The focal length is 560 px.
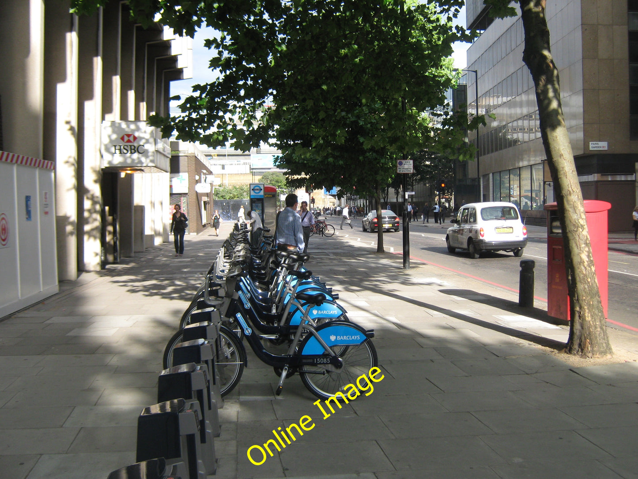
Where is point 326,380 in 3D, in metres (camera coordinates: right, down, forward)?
(0.06, 1.21, 4.82)

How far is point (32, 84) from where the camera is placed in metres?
10.1

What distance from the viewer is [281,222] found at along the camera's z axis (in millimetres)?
9492

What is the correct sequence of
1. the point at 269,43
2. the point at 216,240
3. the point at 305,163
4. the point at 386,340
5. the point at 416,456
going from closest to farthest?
the point at 416,456 → the point at 386,340 → the point at 269,43 → the point at 305,163 → the point at 216,240

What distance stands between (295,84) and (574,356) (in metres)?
5.40

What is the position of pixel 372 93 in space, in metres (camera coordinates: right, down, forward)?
(0.87, -2.37, 9.04)

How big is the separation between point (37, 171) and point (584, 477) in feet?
29.9

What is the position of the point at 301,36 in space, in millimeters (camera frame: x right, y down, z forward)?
(-259, -2986, 8195)

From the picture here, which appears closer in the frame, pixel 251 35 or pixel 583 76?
pixel 251 35

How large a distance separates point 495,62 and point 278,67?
44740 millimetres

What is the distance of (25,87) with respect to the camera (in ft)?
32.9

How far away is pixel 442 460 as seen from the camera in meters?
3.59

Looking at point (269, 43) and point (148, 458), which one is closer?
point (148, 458)

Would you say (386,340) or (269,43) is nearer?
(386,340)

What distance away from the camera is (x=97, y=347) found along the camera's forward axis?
255 inches

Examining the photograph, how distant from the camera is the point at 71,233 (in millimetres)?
12172

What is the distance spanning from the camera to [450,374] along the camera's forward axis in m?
5.43

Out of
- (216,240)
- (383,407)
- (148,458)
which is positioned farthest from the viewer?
(216,240)

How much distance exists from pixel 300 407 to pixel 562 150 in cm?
395

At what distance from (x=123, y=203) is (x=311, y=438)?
1548 centimetres

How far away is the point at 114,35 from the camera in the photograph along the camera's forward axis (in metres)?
16.5

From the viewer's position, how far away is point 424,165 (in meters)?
47.0

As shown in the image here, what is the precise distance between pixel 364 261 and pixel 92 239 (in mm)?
7637
